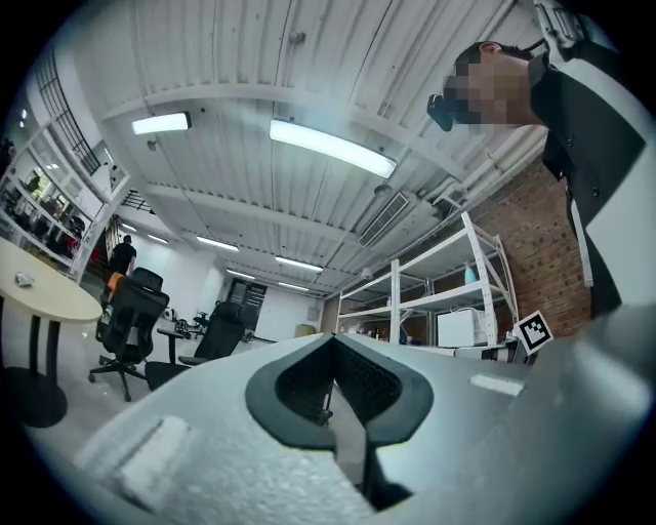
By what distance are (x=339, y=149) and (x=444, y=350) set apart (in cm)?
181.5

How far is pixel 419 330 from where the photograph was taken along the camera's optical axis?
1.868 m

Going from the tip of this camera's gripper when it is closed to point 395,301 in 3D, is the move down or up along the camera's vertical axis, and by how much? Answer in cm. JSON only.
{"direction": "down", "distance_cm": 43.1}

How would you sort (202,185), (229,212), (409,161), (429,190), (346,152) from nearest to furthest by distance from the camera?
1. (346,152)
2. (409,161)
3. (429,190)
4. (202,185)
5. (229,212)

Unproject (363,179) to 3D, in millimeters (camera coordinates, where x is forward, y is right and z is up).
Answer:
(1898, 430, 1041)

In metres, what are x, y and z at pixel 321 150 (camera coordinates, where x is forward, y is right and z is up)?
(1.240, -0.086, 0.986)

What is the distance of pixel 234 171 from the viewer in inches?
77.04

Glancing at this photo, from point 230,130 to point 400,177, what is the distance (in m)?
2.232

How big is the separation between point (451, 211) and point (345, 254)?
2517 mm

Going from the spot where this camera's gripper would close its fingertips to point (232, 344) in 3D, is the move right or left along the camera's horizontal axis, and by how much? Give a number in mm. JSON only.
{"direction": "left", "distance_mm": 769}

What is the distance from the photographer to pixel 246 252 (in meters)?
4.504

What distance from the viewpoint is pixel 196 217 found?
3096mm

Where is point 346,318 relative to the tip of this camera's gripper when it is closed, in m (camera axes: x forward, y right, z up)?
(2.921, 0.322, -1.170)

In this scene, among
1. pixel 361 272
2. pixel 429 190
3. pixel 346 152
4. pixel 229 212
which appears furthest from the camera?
pixel 361 272

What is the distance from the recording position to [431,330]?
5.399 feet

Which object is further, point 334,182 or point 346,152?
point 334,182

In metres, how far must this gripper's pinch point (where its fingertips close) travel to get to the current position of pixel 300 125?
1.531

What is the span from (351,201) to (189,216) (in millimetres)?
4025

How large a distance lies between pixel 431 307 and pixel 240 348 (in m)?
4.869

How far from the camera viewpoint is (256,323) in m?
5.051

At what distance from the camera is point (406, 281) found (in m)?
2.070

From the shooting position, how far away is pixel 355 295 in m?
3.119

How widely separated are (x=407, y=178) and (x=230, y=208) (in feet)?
9.717

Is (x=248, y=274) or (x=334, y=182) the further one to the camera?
(x=248, y=274)

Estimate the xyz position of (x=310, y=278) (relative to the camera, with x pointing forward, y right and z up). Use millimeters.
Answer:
(5605, -759, -729)

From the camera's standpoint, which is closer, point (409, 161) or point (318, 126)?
point (318, 126)

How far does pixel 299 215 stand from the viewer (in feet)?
9.050
